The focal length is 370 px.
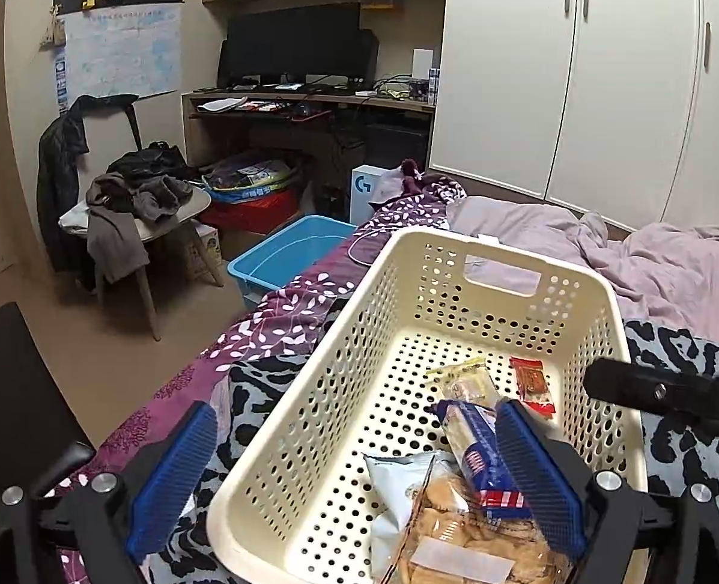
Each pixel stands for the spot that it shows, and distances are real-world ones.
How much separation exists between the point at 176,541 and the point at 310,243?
126.2cm

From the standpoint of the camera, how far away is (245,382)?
1.111 ft

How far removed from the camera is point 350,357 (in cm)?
23.6

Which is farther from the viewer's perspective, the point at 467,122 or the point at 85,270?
the point at 85,270

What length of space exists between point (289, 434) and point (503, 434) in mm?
109

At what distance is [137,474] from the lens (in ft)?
0.227

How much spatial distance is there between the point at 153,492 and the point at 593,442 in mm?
243

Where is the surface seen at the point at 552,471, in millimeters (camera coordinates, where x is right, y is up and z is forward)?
(48, -44, 74)

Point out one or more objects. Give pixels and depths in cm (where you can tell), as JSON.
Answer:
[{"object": "cream perforated basket", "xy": [309, 368], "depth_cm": 19.0}, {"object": "blue packet", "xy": [471, 440], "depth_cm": 19.6}, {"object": "blue tub", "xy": [285, 259], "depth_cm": 132.2}, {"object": "pink duvet", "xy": [688, 283]}, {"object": "yellow packet", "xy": [462, 383], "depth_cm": 27.8}, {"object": "white-blue pouch", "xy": [399, 482], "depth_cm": 20.0}]

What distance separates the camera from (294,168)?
1.704m

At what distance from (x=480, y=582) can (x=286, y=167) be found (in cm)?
171.3

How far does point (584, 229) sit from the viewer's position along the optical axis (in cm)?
93.4

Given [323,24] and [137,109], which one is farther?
[137,109]

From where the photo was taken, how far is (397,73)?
1.612 m

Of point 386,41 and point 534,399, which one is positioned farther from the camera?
point 386,41

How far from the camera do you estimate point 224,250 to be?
5.625 ft

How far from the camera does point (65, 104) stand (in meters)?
1.152

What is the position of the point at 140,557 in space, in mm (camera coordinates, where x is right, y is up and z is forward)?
(-46, -55, 52)
